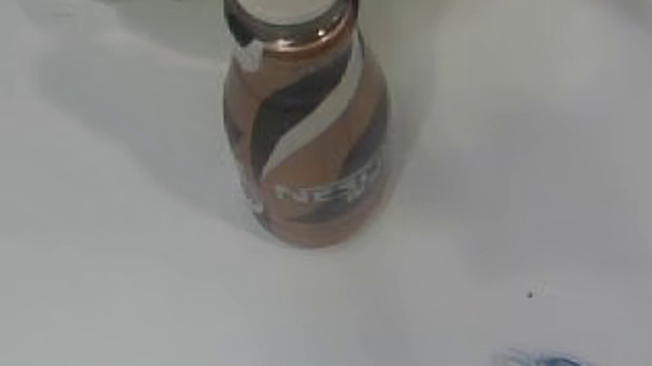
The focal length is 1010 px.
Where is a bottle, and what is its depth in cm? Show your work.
Position in the image: (303, 92)
Opposite edges: (230, 67), (377, 65)
Apparent span = sqrt((377 - 230)**2 + (67 - 65)**2) = 147 px
Actual span ~ 4.7 cm
Depth = focal length * actual span / apparent span = 1010 * 4.7 / 147 = 32.3 cm
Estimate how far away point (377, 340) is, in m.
0.394
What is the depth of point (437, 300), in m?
0.398
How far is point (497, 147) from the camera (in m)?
0.416
